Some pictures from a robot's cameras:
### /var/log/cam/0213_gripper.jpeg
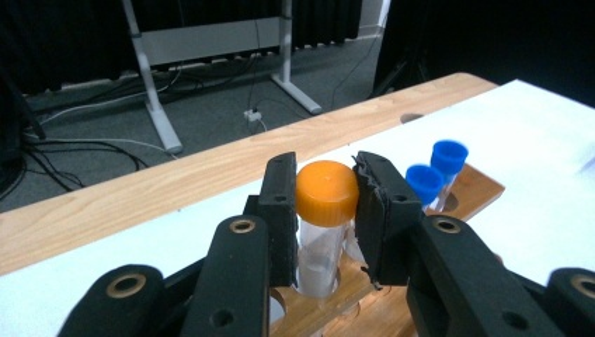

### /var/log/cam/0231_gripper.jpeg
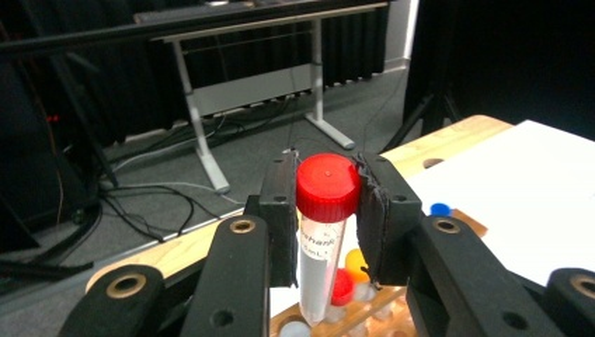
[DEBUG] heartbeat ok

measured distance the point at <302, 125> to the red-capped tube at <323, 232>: 193 cm
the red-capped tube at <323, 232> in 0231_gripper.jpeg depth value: 10 cm
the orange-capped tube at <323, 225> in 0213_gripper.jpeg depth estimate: 9 cm
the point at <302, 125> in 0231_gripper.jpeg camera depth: 200 cm
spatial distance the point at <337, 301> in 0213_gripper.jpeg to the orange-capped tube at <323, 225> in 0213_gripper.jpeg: 5 cm
